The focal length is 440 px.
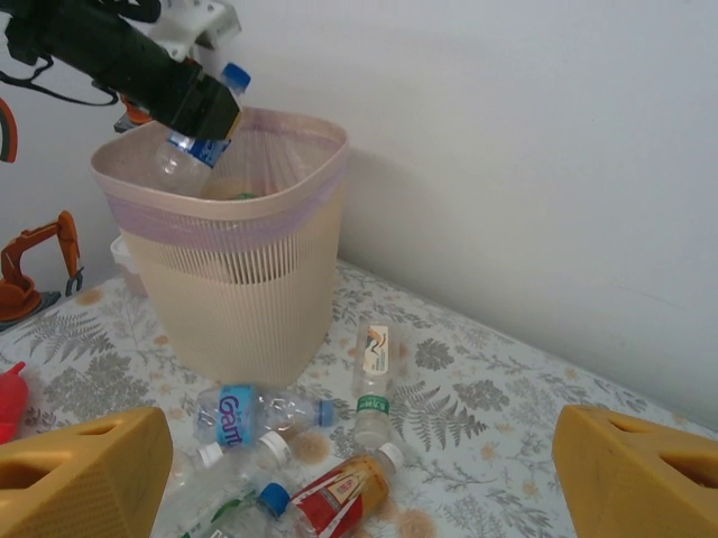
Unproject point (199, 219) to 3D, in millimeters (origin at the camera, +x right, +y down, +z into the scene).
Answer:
(-148, -45, 405)

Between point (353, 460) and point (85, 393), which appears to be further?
point (85, 393)

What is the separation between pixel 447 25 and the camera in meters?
0.58

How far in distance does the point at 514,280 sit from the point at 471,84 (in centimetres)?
30.5

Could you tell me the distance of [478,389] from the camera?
0.61 meters

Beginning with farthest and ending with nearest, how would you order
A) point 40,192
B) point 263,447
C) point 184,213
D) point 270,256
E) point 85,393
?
point 40,192 > point 85,393 > point 263,447 > point 270,256 > point 184,213

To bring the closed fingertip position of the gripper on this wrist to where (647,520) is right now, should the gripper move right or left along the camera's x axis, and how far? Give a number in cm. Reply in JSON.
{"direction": "right", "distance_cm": 4.3}

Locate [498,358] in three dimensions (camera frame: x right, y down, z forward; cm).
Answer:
(20.6, 13.4, 65.6)

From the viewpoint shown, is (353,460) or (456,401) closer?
(353,460)

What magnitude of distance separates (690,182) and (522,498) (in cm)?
41.1

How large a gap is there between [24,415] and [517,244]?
0.71 meters

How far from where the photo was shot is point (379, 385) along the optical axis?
1.802ft

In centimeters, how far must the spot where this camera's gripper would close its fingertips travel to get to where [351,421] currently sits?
49.5

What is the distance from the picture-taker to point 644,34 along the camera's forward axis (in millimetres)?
471

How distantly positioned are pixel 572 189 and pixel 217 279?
467 millimetres

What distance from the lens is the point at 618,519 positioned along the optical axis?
7.3 centimetres

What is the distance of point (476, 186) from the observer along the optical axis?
66.8 cm

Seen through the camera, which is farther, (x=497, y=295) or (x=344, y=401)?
(x=497, y=295)

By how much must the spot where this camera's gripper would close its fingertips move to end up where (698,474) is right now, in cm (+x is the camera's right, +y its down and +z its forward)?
(5.5, 0.0, -2.2)

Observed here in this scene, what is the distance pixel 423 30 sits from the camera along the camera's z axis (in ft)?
1.98

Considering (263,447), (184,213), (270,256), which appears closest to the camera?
(184,213)

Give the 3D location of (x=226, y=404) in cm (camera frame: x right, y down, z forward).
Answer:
(-15.5, 15.8, 51.0)

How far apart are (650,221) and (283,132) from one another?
1.618ft

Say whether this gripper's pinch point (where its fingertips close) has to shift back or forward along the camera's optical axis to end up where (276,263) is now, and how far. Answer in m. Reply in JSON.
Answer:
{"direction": "forward", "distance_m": 0.355}

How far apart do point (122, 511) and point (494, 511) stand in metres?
0.49

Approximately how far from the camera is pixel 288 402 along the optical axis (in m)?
0.56

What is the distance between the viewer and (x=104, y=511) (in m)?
0.07
